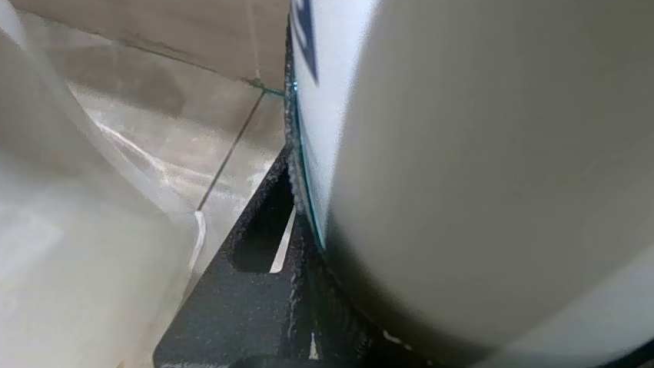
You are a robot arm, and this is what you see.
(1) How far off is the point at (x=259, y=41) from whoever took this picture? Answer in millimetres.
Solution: About 460 mm.
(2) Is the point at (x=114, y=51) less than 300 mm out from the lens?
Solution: No.
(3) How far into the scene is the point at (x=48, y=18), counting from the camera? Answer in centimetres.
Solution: About 54.4 cm.
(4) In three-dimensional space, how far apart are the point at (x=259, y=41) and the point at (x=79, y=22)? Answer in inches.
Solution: About 8.2 in.
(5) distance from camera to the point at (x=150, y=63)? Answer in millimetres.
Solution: About 528 mm.
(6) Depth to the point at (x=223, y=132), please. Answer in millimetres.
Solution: About 495 mm.
